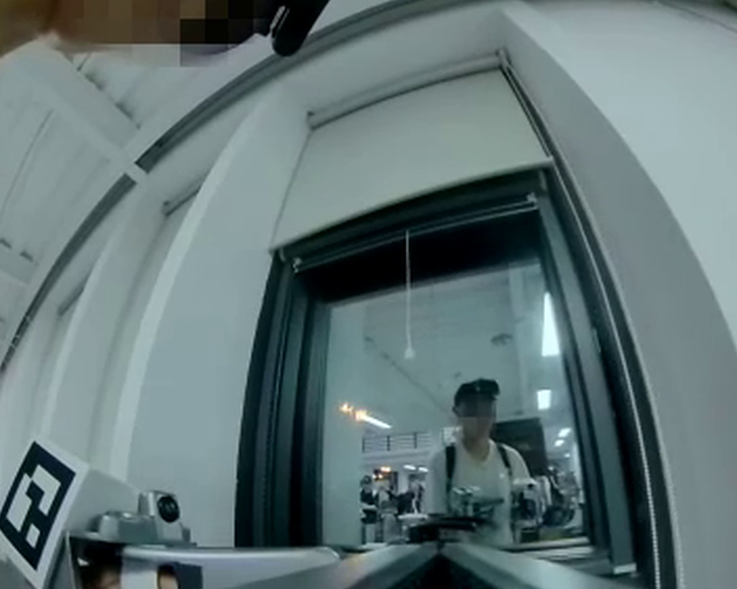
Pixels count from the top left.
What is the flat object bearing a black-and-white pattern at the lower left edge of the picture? A square fiducial marker
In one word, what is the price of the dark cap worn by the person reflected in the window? Indeterminable
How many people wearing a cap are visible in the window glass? There is one person wearing a cap visible in the window glass.
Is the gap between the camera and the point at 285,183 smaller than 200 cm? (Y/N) Y
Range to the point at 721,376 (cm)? about 15.8 cm
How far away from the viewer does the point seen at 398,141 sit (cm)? about 89.4 cm
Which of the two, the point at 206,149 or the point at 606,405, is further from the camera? the point at 206,149
